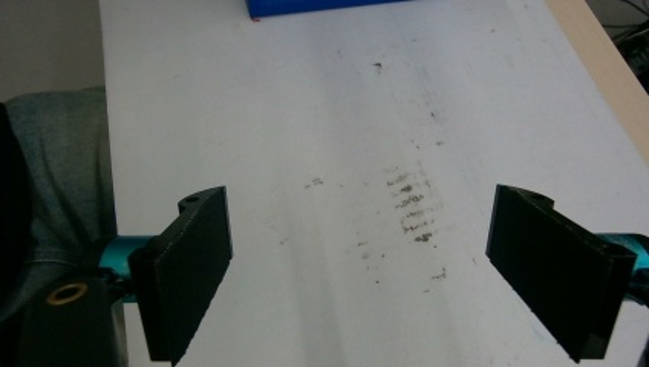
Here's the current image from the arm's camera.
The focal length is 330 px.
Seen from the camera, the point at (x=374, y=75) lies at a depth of 0.336 meters.
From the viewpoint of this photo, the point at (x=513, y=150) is 0.327 meters away.
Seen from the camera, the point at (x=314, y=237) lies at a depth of 0.273 meters.
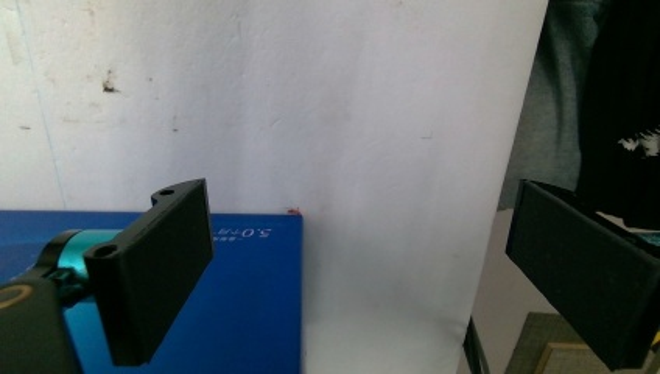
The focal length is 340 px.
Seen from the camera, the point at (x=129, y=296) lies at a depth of 0.062 meters.
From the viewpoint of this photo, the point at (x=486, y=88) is 0.213 meters away.
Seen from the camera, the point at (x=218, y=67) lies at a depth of 0.198 meters.
